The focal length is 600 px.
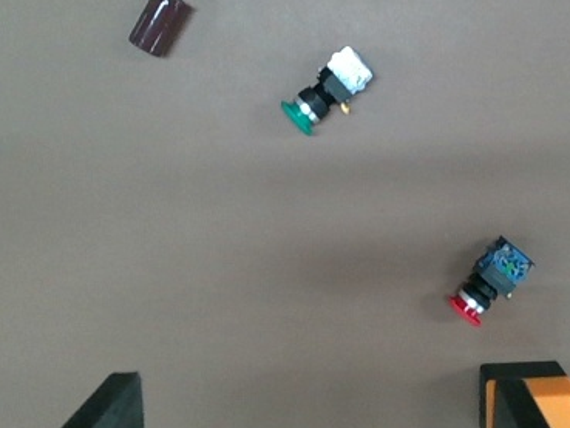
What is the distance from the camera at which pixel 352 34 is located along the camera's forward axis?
0.503 m

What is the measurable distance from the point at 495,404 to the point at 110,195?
47.4 cm

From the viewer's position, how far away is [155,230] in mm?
567

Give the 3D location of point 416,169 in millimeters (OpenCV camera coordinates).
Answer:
(118, -40, 525)

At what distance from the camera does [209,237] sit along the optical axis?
0.563 meters

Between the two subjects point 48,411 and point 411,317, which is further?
point 48,411

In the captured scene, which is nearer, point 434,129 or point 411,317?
point 434,129

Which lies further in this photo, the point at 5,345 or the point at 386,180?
the point at 5,345

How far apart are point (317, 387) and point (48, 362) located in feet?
0.845

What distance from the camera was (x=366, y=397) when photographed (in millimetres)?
583

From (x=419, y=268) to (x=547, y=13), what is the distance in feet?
0.830

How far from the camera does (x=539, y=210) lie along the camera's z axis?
52.0 cm

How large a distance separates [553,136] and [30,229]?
482 mm

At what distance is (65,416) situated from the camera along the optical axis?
0.624 m

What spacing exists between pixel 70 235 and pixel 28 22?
0.191 m

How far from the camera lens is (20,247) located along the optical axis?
23.08 inches

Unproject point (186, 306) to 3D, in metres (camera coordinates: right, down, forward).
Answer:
(-0.090, 0.086, 0.582)

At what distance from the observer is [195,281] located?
1.886 feet

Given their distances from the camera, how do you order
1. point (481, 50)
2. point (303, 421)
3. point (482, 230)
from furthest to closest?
1. point (303, 421)
2. point (482, 230)
3. point (481, 50)

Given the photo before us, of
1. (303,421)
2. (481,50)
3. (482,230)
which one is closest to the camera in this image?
(481,50)

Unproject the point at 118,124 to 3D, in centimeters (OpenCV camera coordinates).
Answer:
(-14.6, -8.0, 54.7)

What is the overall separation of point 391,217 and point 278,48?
7.07 inches

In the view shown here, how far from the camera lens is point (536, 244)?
20.79 inches
